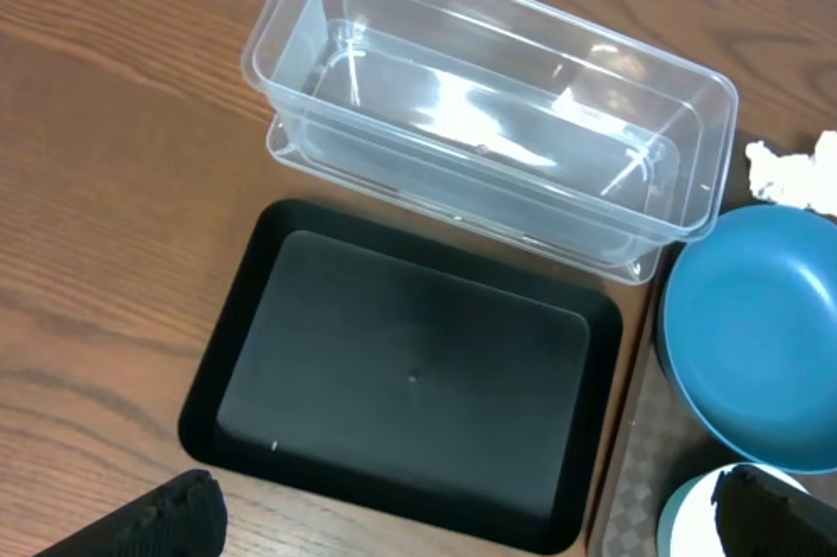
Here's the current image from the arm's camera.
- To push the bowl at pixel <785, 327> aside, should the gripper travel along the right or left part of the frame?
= right
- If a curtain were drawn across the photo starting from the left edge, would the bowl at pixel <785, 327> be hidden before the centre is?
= no
